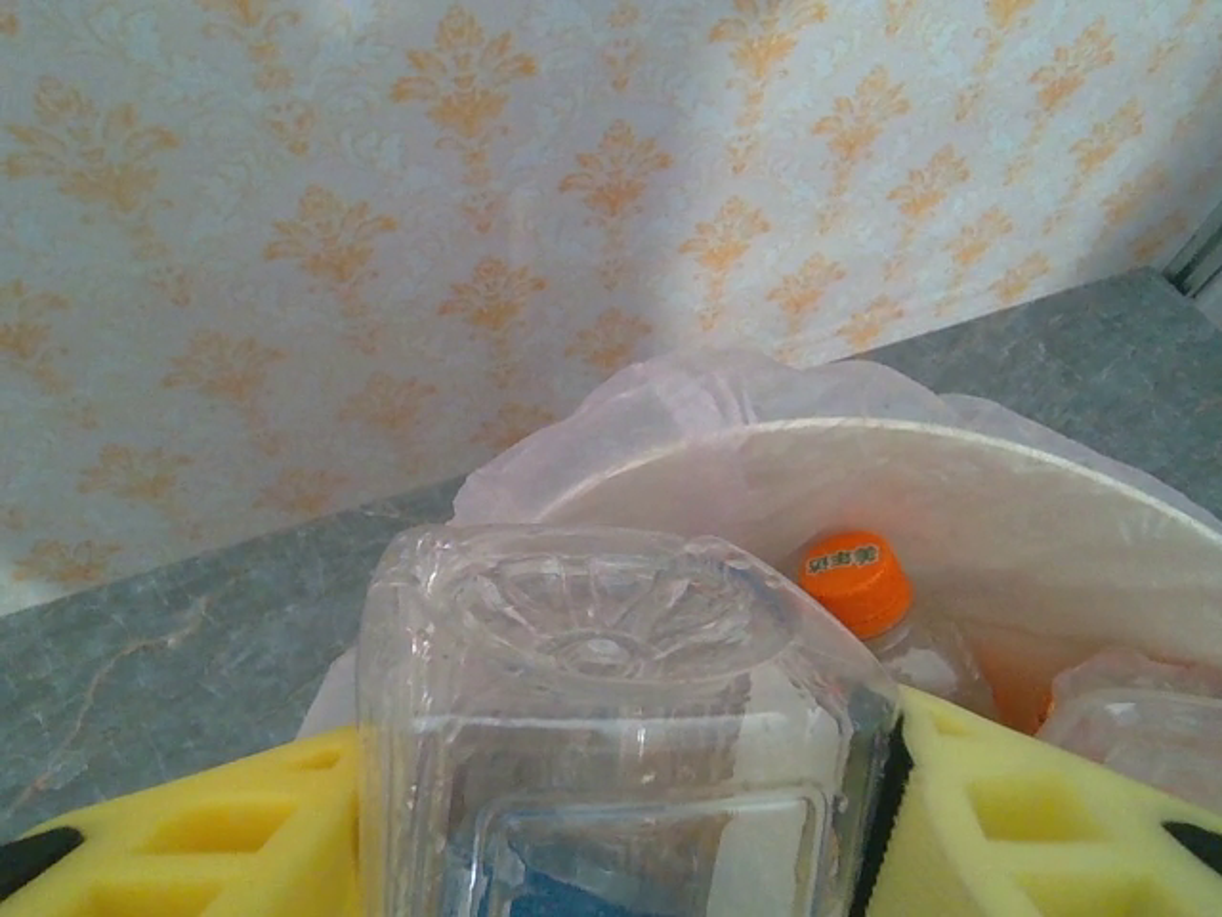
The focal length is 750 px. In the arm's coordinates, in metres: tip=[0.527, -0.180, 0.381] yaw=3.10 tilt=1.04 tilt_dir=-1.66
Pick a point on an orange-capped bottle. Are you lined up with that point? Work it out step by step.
Orange-capped bottle: pixel (850, 574)
Going straight down, the gripper lands at: (572, 905)
Error right in the image ≈ 0.079 m
Error up in the image ≈ 0.073 m
Image right, in the arm's axes = (cos(yaw), sin(yaw)) = (cos(3.10), sin(3.10)) = (-0.999, 0.042)
Image up, in the arm's axes = (-sin(yaw), cos(yaw)) = (-0.042, -0.999)
Move = error right × image right + error up × image up = 0.079 × (-0.999, 0.042) + 0.073 × (-0.042, -0.999) = (-0.082, -0.070) m
Goal = tip + move = (0.527, -0.180) + (-0.082, -0.070) = (0.445, -0.250) m
Length of the move = √((-0.082)² + (-0.070)²) = 0.108 m
Lined up (within 0.02 m)? 0.108 ≥ 0.02, so no
